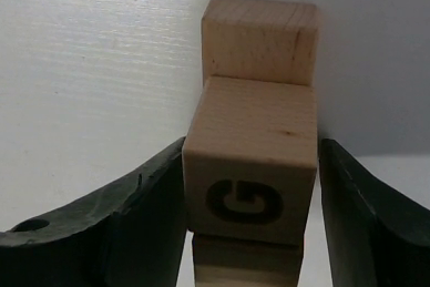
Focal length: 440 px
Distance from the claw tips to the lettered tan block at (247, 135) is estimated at 5 cm.
